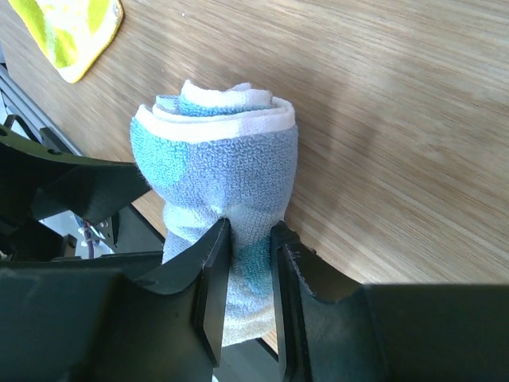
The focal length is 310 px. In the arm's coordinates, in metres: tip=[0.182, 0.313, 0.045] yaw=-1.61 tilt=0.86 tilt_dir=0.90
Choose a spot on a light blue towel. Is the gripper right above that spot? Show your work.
Light blue towel: pixel (216, 151)
Spot straight below the gripper: (292, 206)
Gap right in the image ≈ 0.005 m (measured parallel to the ground, though from here the point appears left of the landing spot)
Gap up in the image ≈ 0.043 m
Image right, in the arm's axes = (cos(yaw), sin(yaw)) = (cos(-1.61), sin(-1.61)) = (-0.039, -0.999)
Image up, in the arm's axes = (-sin(yaw), cos(yaw)) = (0.999, -0.039)
Move = gap right × image right + gap up × image up = 0.005 × (-0.039, -0.999) + 0.043 × (0.999, -0.039) = (0.043, -0.007) m
New position = tip + move = (0.182, 0.313) + (0.043, -0.007) = (0.225, 0.306) m
Length of the move = √(0.043² + (-0.007)²) = 0.044 m
Lined up (within 0.02 m)? 0.044 ≥ 0.02, so no
